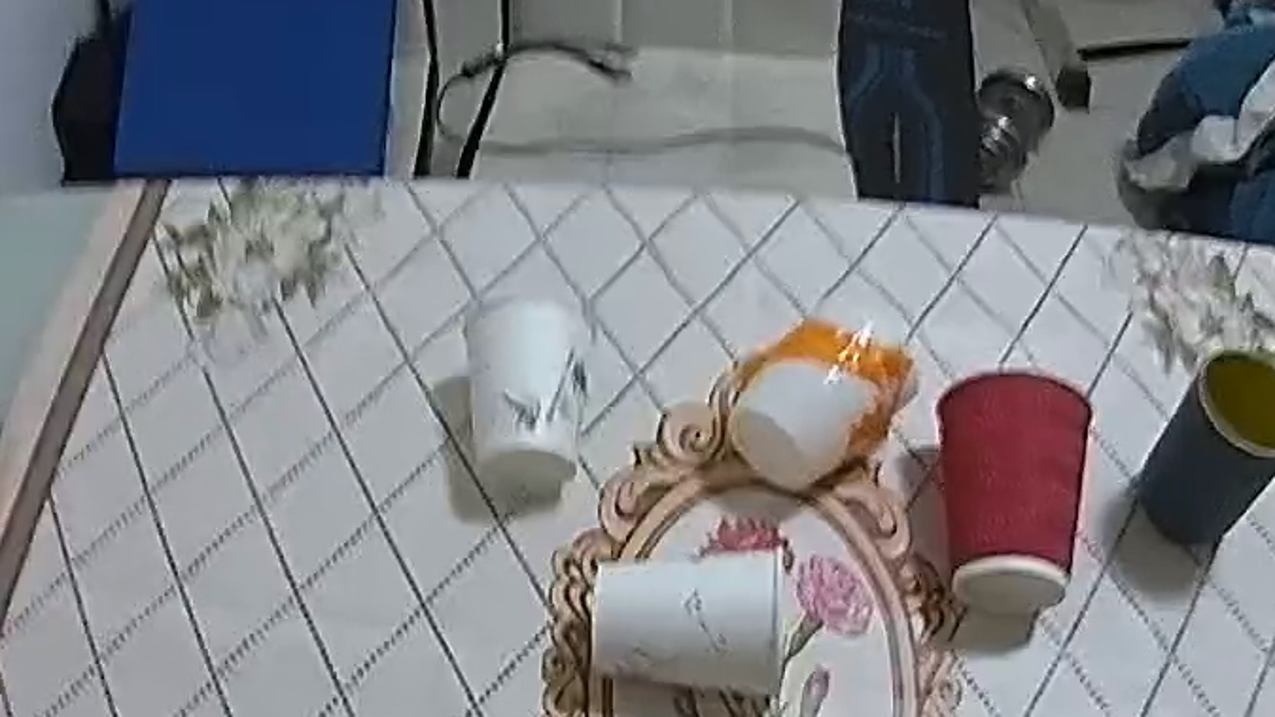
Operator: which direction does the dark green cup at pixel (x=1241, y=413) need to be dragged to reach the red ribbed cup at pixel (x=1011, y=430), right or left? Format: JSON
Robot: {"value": "left"}
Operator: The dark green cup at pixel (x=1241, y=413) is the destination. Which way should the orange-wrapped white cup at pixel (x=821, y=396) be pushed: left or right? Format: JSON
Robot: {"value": "right"}
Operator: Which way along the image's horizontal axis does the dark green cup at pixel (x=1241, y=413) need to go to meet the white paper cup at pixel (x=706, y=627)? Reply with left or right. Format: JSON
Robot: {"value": "left"}
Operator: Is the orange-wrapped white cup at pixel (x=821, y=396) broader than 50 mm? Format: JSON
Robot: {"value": true}
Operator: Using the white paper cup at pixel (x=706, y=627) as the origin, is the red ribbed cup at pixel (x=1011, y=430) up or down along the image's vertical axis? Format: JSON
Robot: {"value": "up"}
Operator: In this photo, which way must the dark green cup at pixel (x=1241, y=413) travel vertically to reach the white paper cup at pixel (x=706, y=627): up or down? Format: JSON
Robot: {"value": "down"}
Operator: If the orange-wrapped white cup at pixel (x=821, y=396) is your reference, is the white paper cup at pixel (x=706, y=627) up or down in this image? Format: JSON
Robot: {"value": "down"}
